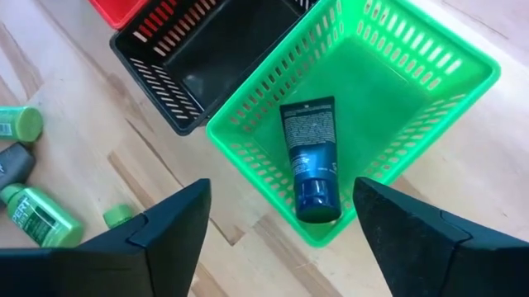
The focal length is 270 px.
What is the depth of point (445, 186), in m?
0.200
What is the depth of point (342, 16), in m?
0.198
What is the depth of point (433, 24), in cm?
15.8
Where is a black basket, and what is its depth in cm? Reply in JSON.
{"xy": [193, 44], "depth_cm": 26.0}
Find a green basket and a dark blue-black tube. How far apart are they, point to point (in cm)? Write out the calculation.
Green basket: at (366, 53), depth: about 21.8 cm
Dark blue-black tube: at (307, 116), depth: about 20.8 cm
Difference across the image: about 7.3 cm
Depth difference = 21.8 - 20.8 = 1.0 cm
Straight-line distance = sqrt(difference across the image^2 + depth difference^2) = sqrt(7.3^2 + 1.0^2) = 7.4 cm
